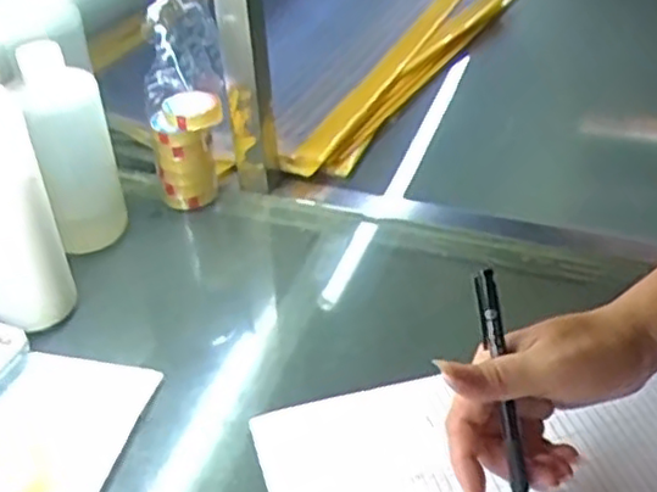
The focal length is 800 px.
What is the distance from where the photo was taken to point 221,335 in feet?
2.670

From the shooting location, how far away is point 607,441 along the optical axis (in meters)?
0.497

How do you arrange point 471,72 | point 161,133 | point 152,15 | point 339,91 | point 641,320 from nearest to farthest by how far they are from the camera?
point 641,320 < point 152,15 < point 161,133 < point 339,91 < point 471,72

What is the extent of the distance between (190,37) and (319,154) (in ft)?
0.593

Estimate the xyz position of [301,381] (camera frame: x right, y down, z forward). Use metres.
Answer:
(-0.019, 0.097, 0.576)

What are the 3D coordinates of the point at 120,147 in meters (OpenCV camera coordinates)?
(-0.209, -0.098, 0.806)

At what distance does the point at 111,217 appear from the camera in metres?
0.691

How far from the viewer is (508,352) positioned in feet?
1.384

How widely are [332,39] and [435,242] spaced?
400 millimetres

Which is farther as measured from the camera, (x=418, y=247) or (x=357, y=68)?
(x=357, y=68)

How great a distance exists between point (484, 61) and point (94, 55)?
0.749m

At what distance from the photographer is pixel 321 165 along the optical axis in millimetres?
757

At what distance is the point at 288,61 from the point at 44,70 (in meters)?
0.338

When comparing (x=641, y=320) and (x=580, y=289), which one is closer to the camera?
(x=641, y=320)

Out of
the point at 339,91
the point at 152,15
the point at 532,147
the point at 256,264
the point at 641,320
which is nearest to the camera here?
the point at 641,320

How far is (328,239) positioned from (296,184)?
3.08 inches

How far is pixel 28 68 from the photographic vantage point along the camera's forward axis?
1.961 ft

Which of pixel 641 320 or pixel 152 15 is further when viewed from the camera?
pixel 152 15

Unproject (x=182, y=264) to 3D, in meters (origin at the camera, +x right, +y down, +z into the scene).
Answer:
(-0.133, 0.017, 0.732)

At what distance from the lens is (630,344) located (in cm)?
41.4

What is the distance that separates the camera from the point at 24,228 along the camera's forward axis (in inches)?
22.86

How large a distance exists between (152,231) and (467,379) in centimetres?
38.1

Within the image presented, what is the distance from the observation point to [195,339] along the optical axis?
793 mm
